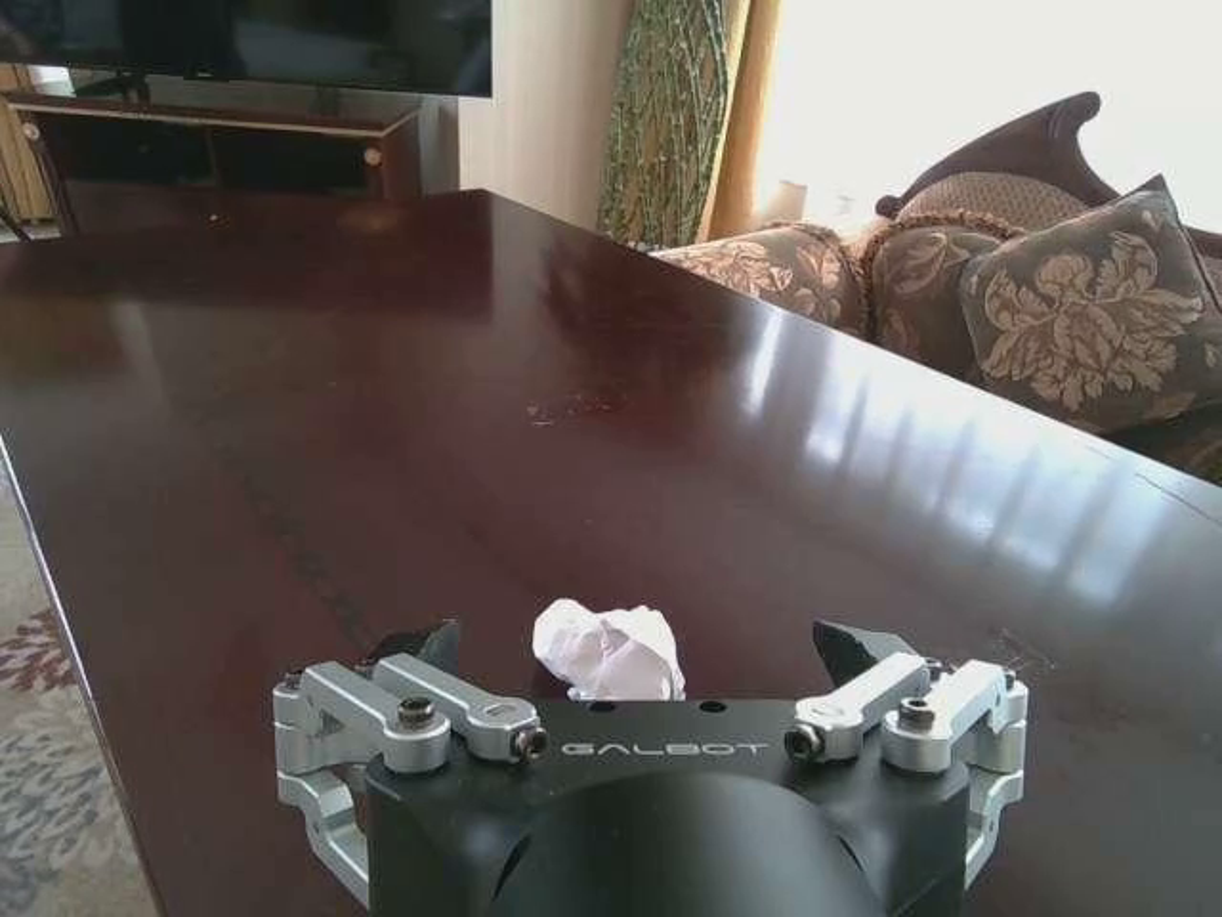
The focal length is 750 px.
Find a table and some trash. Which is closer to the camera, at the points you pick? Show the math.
Table: at (384, 383), depth ≈ 39.8 cm
Trash: at (608, 652), depth ≈ 22.3 cm
Comparison: 22.3 < 39.8
Closer to the camera: trash
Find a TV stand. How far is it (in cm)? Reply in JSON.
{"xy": [212, 134], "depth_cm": 204.7}
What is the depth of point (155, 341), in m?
0.417
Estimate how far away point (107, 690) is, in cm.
21.9
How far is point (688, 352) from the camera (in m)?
0.461
